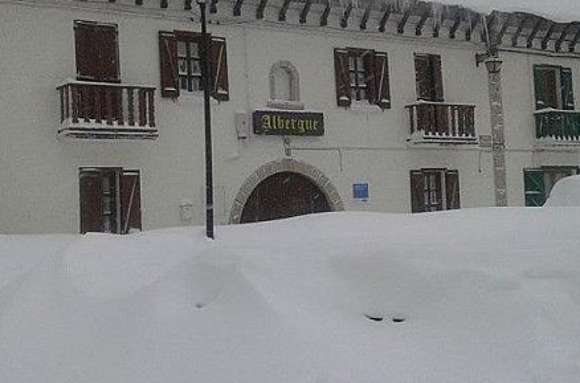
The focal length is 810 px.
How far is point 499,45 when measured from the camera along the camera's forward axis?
769 inches

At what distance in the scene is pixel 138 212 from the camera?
14.3m

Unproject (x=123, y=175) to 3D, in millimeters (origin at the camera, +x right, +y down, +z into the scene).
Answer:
(-2961, -283, 14216)

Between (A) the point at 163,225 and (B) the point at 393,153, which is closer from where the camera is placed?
(A) the point at 163,225

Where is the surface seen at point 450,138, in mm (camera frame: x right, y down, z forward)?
(3529, -1169, 17936)

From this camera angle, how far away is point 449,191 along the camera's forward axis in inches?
728

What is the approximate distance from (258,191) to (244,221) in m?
0.68

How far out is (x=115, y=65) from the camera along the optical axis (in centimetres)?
1434

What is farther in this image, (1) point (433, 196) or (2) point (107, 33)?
(1) point (433, 196)

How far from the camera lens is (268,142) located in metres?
16.0

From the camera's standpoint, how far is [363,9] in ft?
55.9

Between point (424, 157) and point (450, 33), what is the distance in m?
2.98

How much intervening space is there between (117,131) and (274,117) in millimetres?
3516

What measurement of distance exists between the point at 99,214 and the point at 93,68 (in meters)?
2.59

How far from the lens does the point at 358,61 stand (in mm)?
17513

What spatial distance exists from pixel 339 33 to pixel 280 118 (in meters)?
2.60

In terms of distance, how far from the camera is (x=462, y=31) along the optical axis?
61.9 ft

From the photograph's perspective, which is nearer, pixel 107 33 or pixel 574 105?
pixel 107 33

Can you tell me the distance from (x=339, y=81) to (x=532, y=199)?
620 cm

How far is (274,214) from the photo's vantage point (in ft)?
53.1

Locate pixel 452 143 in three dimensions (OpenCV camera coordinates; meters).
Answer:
(3.57, -1.06, 18.02)
